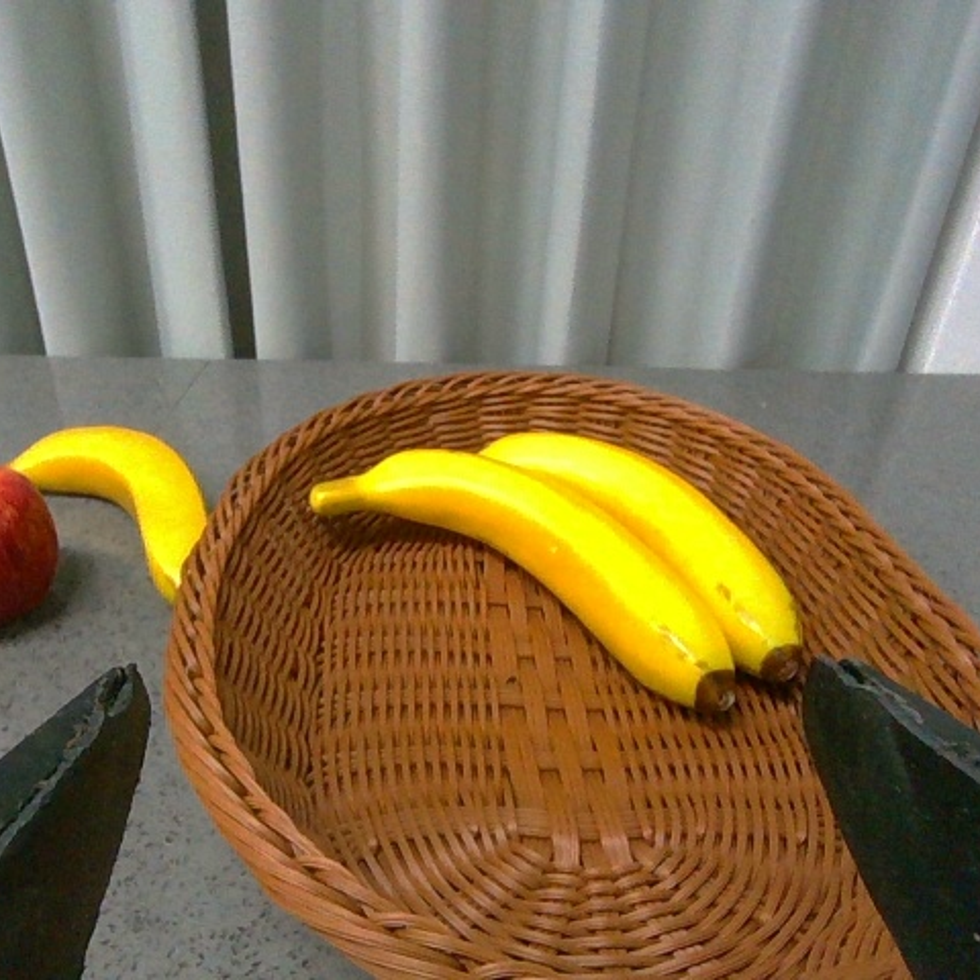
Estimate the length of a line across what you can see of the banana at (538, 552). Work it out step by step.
Physical size: about 16.9 cm
Opposite edges: (374, 466), (730, 654)
Apparent size = sqrt((730 - 374)^2 + (654 - 466)^2) = 403 px
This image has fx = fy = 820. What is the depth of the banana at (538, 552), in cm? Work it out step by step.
Depth = focal length * physical size / apparent size = 820 * 16.9 / 403 = 34.4 cm
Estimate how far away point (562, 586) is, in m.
0.335
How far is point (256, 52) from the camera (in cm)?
54.5
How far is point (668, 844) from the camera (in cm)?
25.1
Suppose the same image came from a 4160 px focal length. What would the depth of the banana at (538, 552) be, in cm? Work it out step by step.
Depth = focal length * physical size / apparent size = 4160 * 16.9 / 403 = 174.5 cm
